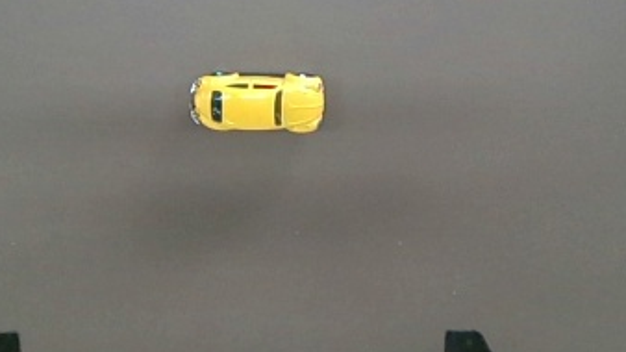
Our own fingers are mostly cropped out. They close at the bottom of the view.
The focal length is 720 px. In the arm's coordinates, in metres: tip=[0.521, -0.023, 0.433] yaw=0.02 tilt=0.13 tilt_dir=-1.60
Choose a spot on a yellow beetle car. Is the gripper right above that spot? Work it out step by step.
Yellow beetle car: pixel (230, 100)
Going straight down, the gripper lands at: (270, 32)
Offset right in the image: about -0.032 m
Offset up in the image: about -0.048 m
Image right, in the arm's axes = (cos(yaw), sin(yaw)) = (cos(0.02), sin(0.02)) = (1.000, 0.020)
Image up, in the arm's axes = (-sin(yaw), cos(yaw)) = (-0.020, 1.000)
Move = offset right * image right + offset up * image up = -0.032 * (1.000, 0.020) + (-0.048) * (-0.020, 1.000) = (-0.031, -0.049) m
Target = tip + move = (0.521, -0.023) + (-0.031, -0.049) = (0.490, -0.072) m
Distance to move = sqrt((-0.031)^2 + (-0.049)^2) = 0.058 m
Lined up (within 0.02 m)? 0.058 >= 0.02, so no
